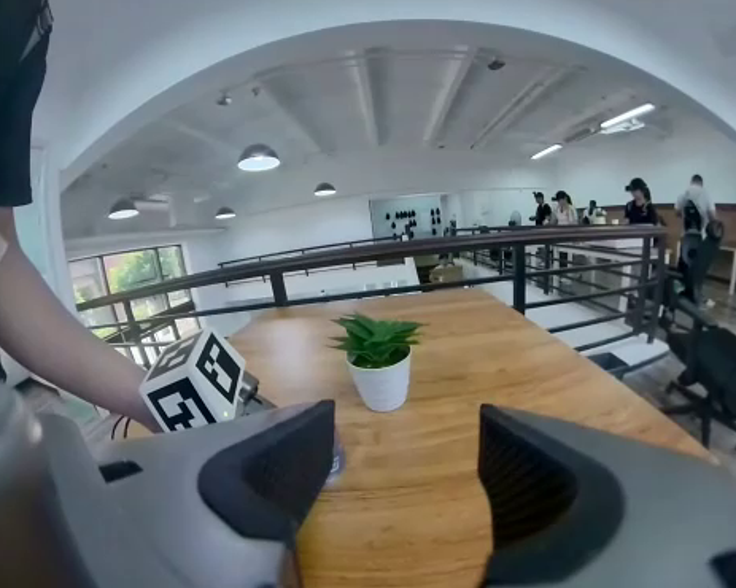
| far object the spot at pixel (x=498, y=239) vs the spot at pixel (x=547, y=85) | spot at pixel (x=547, y=85) |
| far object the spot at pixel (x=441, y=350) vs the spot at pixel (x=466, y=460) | spot at pixel (x=441, y=350) |
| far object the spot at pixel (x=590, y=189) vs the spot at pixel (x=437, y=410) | spot at pixel (x=590, y=189) |
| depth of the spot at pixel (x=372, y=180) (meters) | 6.021 |
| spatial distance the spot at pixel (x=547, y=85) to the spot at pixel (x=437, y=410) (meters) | 4.822 |
